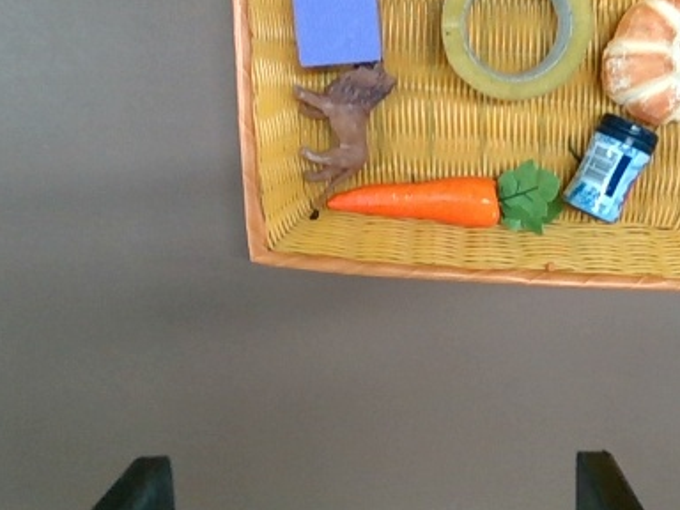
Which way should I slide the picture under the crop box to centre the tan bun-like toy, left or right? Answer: left
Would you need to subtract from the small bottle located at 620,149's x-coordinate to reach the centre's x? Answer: yes
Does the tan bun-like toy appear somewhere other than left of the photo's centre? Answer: yes
